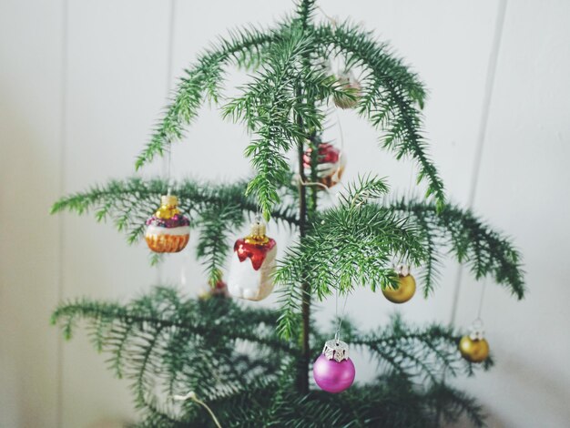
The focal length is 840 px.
I want to know how far the christmas ornament @ (252, 265) is from the camera. Give it in inches. Reply in plain English.

About 23.0 inches.

Give me a length estimate for the christmas ornament @ (252, 265). Give it in inches. Reply in plain English.

close to 2.2 inches

Give me the range from the camera to the gold bauble @ (402, 290). Give it in inches. Reply in plain English.

24.6 inches.

how long is the thing, the yellow glass ball ornament @ (474, 343)
Give it in inches. Reply in plain English.

About 1.4 inches, I think.

From this photo, how wide is the christmas ornament @ (252, 265)? Give it in inches. Reply in plain English.

Something like 1.2 inches.

Let me check the distance from the gold bauble @ (402, 290) to the christmas ornament @ (252, 265). Give it in inches. Reply in plain English.

Approximately 4.7 inches.

Wider than 2.1 inches? I mean the gold bauble @ (402, 290). Yes or no?

No

